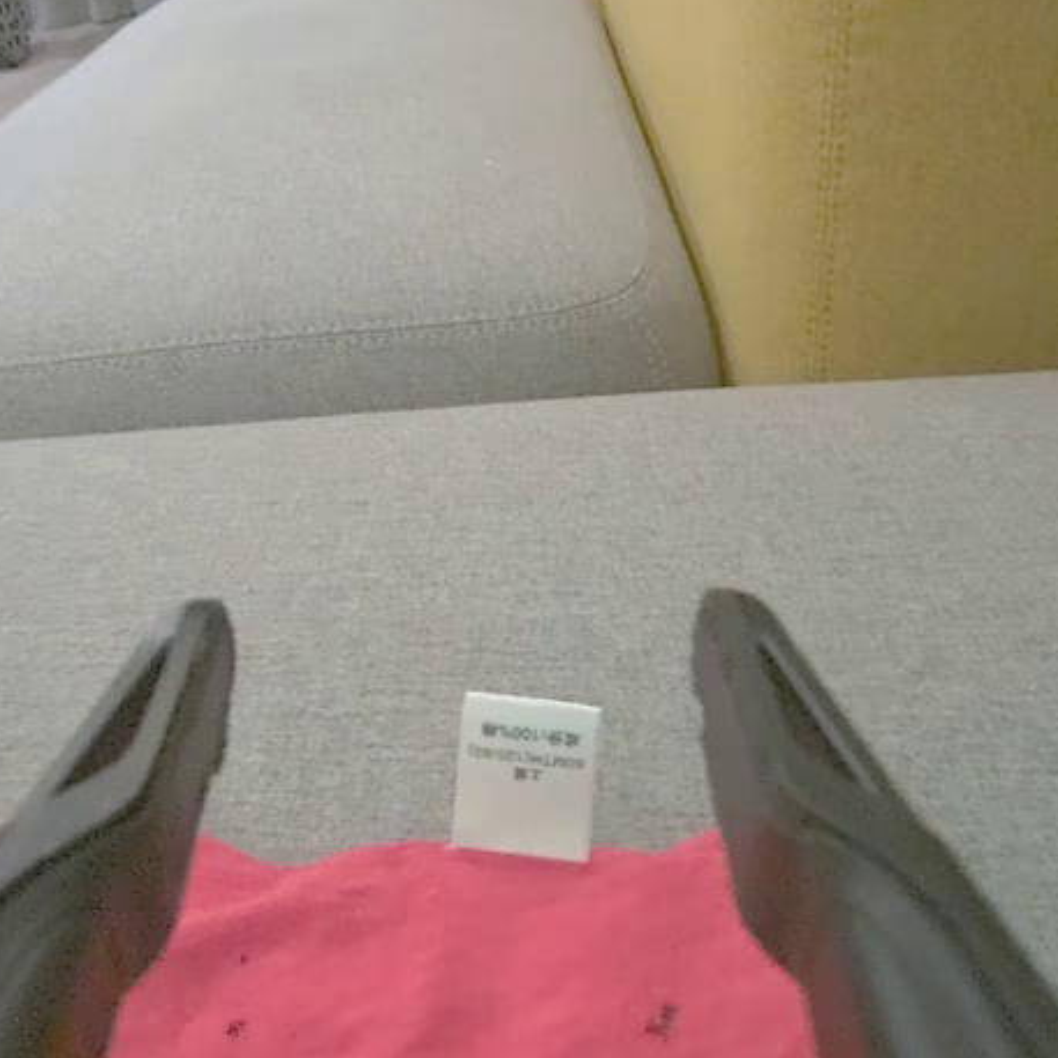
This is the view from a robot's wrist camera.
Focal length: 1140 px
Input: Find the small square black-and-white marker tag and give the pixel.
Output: no small square black-and-white marker tag in this image
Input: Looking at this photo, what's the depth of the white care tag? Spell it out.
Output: twenty-two centimetres
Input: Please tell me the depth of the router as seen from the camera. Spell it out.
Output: no router in view
